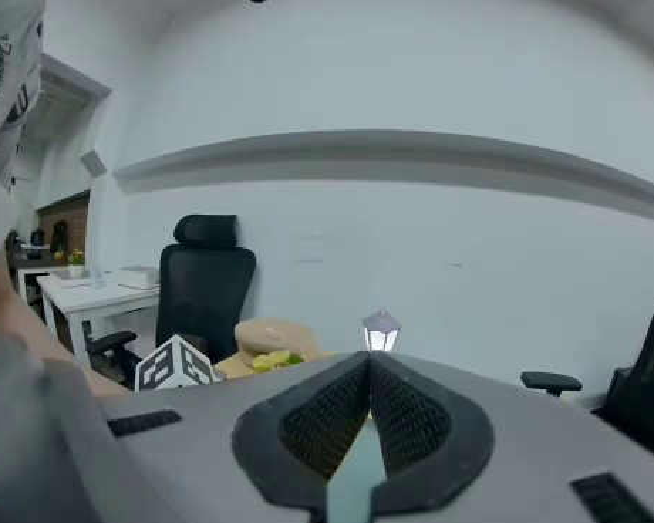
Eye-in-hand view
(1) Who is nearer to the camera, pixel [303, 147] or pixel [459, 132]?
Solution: I'd say pixel [459, 132].
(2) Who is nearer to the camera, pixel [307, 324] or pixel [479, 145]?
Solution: I'd say pixel [479, 145].
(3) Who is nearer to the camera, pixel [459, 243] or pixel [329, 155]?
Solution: I'd say pixel [459, 243].
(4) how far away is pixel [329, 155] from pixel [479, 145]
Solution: The distance is about 667 mm.
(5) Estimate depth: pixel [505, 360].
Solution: Close to 766 mm.
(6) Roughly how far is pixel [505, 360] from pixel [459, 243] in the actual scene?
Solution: Estimated: 630 mm.
